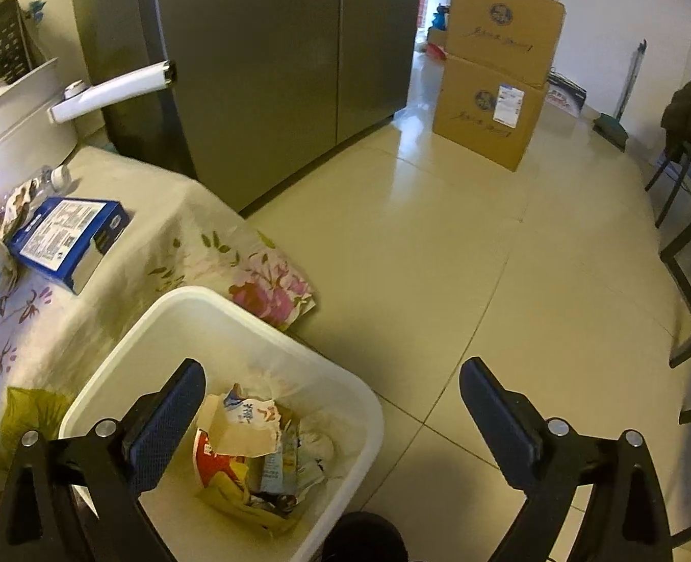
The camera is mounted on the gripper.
What's the range from the camera to the spot at pixel (105, 329)? Use centimetres.
20.6
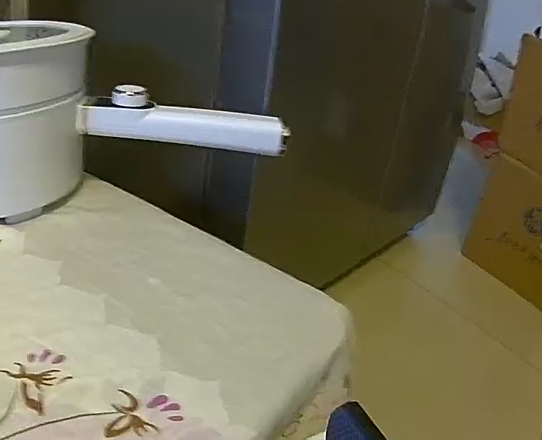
What's the range from the camera to the spot at pixel (510, 127)? Use centimetres.
104.1
